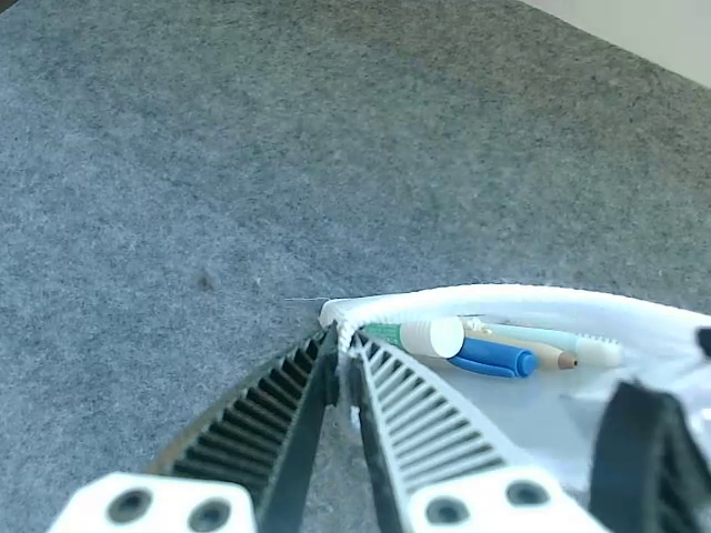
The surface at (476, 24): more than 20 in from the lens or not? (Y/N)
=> N
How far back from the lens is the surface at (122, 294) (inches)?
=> 12 in
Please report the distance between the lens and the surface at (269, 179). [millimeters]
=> 333 mm
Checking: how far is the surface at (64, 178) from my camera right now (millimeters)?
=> 324 mm
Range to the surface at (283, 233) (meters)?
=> 0.32 m
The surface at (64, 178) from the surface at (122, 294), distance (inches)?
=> 4 in
